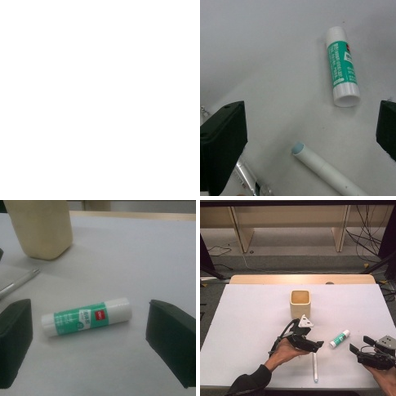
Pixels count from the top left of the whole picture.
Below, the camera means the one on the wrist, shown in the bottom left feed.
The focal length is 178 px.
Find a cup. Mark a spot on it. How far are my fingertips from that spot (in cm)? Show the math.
Where the fingertips would meet: at (87, 308), depth ≈ 11.2 cm
Cup: at (39, 226), depth ≈ 28.1 cm
Forward = object depth − fingertip depth = 28.1 − 11.2 = 16.9 cm
Right of the fingertips ≈ -6.2 cm
Down from the fingertips ≈ -12.0 cm
Total distance = √(forward² + right² + down²) = √(16.9² + (-6.2)² + (-12.0)²) = 21.6 cm
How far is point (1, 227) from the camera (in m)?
0.521
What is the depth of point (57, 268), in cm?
30.7
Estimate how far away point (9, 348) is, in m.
0.069
